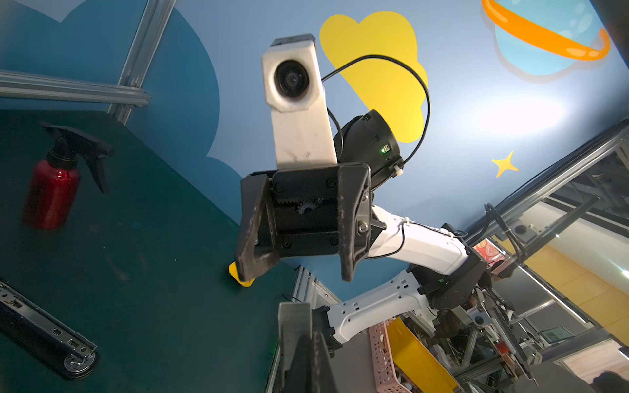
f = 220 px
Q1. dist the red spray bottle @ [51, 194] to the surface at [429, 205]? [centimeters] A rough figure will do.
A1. 77 centimeters.

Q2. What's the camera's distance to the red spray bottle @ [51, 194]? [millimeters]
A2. 313 millimeters.

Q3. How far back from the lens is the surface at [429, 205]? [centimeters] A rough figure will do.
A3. 62 centimeters.

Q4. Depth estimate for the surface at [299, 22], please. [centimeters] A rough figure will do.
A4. 50 centimeters.

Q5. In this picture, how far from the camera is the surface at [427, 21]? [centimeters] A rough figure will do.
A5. 47 centimeters.

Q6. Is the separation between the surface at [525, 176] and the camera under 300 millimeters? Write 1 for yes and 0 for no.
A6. 0

